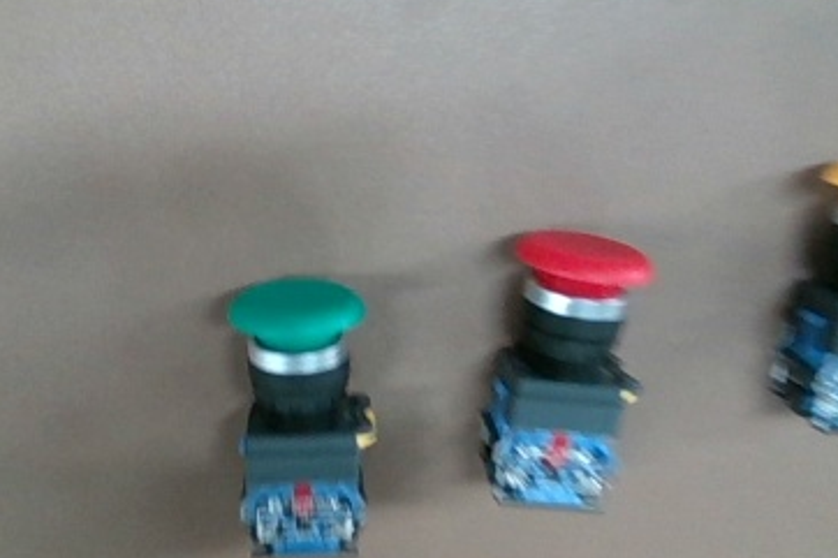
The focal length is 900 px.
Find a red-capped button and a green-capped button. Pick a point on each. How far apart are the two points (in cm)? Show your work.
Red-capped button: pixel (582, 265), depth ≈ 24.1 cm
Green-capped button: pixel (299, 311), depth ≈ 24.6 cm
Difference across the image ≈ 7.7 cm
Depth difference = 24.6 - 24.1 = 0.5 cm
Straight-line distance = √(difference across the image² + depth difference²) = √(7.7² + 0.5²) = 7.7 cm
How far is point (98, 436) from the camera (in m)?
0.277
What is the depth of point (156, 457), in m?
0.280
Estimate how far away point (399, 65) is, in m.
0.252
